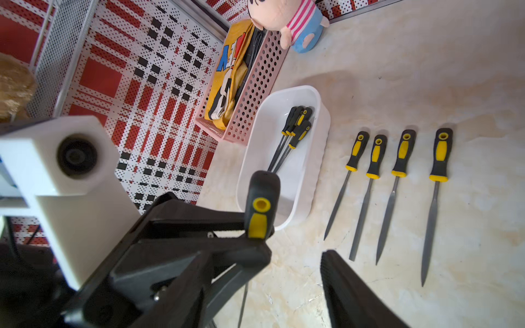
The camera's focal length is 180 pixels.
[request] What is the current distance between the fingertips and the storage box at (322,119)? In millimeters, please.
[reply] 268
